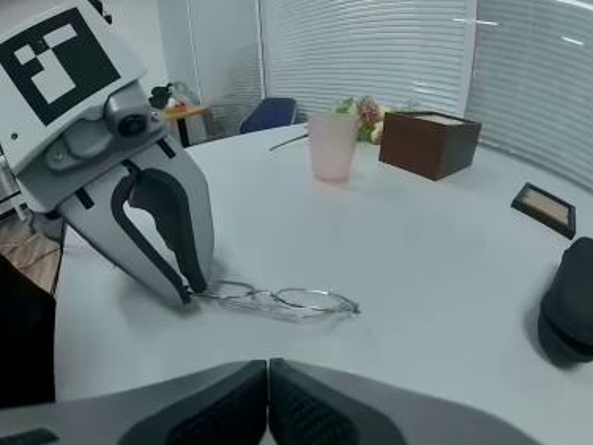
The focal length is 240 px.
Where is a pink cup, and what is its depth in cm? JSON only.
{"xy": [333, 145], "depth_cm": 32.8}
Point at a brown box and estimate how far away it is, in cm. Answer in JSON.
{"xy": [429, 139], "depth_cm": 33.2}
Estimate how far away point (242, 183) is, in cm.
38.8
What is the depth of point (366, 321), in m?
0.164
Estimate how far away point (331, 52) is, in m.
0.870
